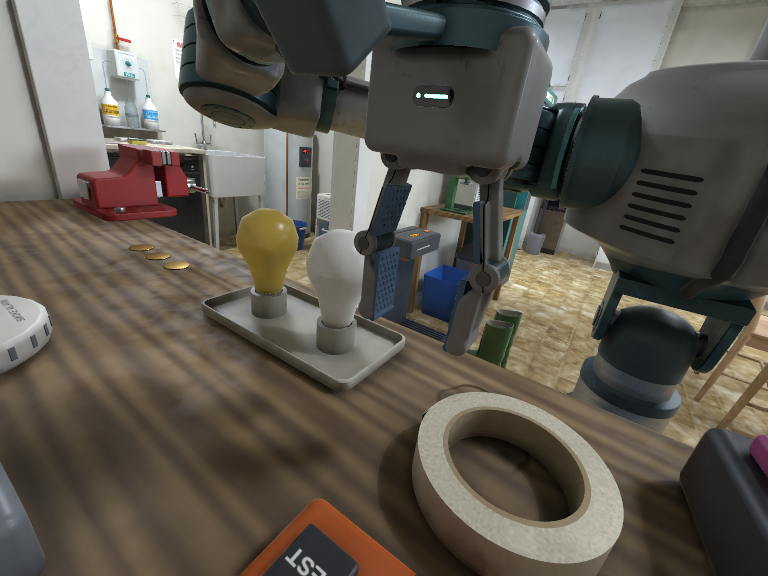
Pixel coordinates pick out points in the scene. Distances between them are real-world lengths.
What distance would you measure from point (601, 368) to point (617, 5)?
4.87 meters

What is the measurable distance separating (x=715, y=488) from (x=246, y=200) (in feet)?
13.54

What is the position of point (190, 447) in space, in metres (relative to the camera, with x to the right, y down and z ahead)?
(-0.119, 0.098, 0.211)

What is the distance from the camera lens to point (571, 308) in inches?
113.88

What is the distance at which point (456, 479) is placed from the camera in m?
0.18

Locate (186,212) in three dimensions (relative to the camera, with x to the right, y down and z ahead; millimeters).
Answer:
(-1548, -592, 2688)

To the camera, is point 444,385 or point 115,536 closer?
point 115,536

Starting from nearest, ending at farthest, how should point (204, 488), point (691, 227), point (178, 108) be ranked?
point (204, 488)
point (691, 227)
point (178, 108)

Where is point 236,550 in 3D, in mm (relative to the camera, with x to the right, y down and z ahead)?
(-70, 124, 162)

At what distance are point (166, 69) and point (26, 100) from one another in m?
2.79

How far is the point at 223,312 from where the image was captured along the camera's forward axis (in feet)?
1.19

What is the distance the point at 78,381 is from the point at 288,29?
29.1 centimetres

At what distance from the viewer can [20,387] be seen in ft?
0.79

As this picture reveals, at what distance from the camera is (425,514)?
0.19m

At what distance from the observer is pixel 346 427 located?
0.24m

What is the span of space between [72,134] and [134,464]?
2.837 ft

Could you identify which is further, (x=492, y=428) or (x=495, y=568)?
(x=492, y=428)

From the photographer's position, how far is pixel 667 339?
0.42 meters

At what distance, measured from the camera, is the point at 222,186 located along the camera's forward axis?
290.4cm

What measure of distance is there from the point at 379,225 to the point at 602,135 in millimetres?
308

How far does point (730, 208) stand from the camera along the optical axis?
0.966 ft

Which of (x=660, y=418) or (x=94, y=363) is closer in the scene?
(x=94, y=363)

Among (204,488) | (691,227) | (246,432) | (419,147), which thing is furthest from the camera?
(691,227)
